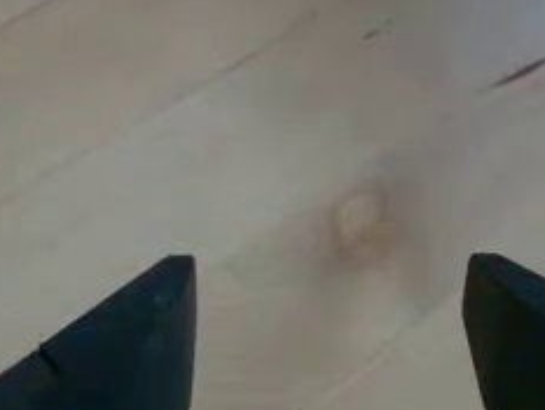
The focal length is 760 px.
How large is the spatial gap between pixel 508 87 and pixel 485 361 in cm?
18.5

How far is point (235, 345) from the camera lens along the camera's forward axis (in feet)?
0.702

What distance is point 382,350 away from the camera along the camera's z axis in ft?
0.736

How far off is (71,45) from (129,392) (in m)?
0.171

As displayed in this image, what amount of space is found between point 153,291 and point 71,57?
14.9 cm

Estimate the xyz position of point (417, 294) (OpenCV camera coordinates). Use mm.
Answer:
(43, 26, 231)

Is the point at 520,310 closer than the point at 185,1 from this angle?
Yes

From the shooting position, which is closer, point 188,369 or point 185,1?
point 188,369

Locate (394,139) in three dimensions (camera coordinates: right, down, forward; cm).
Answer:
(3.8, -2.1, 24.2)

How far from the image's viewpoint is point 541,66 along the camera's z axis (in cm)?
26.2

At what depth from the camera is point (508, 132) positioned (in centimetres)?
25.3

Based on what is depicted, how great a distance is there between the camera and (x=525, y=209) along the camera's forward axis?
0.811ft

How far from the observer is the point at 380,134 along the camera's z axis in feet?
0.791

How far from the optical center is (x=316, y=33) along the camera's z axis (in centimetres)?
24.5

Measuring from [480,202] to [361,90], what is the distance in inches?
2.06

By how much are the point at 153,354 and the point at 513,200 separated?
192 millimetres

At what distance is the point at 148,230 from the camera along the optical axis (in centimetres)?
21.6

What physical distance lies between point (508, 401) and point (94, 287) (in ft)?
0.473

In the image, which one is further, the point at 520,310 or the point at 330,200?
the point at 330,200

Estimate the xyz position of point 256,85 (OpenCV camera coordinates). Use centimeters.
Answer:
(-0.5, -3.7, 23.5)

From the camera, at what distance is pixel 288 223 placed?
22.6 cm
